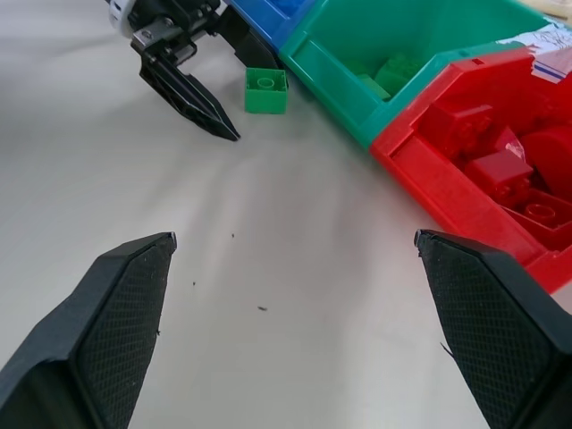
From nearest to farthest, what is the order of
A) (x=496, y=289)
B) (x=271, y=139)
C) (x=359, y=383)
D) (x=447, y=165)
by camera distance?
(x=496, y=289) < (x=359, y=383) < (x=447, y=165) < (x=271, y=139)

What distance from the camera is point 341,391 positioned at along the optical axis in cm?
15.0

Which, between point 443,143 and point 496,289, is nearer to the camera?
point 496,289

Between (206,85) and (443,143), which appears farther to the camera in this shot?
(206,85)

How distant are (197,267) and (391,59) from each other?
0.23 metres

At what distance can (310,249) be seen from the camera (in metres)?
0.20

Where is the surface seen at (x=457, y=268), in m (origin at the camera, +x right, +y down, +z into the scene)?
(0.040, 0.013, 0.081)

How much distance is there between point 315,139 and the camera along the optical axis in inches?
9.92

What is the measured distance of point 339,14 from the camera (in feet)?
0.84

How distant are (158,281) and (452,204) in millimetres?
159

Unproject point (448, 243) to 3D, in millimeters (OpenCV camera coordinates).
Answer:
(41, 7, 86)

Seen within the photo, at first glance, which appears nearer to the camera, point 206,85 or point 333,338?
point 333,338

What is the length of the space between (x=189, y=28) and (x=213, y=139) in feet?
0.24

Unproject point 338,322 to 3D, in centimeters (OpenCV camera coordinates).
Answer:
(2.7, 5.2, 17.0)

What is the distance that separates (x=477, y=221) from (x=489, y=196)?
16 millimetres

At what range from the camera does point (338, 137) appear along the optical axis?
0.26m

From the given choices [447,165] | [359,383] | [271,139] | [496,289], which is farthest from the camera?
[271,139]

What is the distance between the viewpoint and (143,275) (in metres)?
0.08

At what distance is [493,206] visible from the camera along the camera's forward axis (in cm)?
17.4

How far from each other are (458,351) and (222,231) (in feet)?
0.46

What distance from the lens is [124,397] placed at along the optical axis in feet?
0.22

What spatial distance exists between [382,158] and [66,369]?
189 millimetres

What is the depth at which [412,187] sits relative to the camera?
19.9 cm
